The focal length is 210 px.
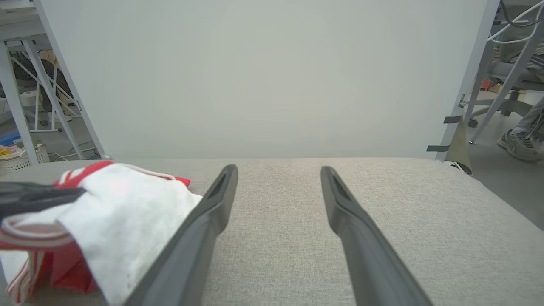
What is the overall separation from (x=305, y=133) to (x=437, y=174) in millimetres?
351

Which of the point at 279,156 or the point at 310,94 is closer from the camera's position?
the point at 310,94

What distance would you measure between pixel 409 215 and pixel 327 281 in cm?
16.1

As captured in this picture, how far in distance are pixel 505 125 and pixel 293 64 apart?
2.001m

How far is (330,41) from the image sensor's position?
0.524 metres

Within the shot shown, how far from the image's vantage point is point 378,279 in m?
0.056

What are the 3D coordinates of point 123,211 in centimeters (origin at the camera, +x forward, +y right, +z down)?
(12.0, -8.6, 3.5)

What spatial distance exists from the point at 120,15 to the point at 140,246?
26.95 inches

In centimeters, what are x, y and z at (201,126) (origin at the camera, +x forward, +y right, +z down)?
(68.0, -22.8, -8.3)

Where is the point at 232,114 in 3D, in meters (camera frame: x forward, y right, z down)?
(0.649, -0.121, -0.115)

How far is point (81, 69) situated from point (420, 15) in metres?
0.961

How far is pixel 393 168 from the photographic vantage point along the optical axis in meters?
0.406

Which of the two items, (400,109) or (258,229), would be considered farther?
(400,109)

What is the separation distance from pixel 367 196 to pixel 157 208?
0.293m

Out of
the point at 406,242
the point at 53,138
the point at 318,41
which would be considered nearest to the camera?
the point at 406,242

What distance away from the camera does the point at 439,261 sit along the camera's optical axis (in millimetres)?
224

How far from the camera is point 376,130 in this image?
623 mm

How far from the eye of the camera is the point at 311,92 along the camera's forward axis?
591 millimetres

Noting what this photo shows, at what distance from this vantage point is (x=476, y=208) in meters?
0.296

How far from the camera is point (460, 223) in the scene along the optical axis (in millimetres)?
271

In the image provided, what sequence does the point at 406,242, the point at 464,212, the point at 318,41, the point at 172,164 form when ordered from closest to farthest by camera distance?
the point at 406,242, the point at 464,212, the point at 172,164, the point at 318,41

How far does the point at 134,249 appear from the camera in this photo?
12.0 centimetres

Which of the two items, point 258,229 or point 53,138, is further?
point 53,138
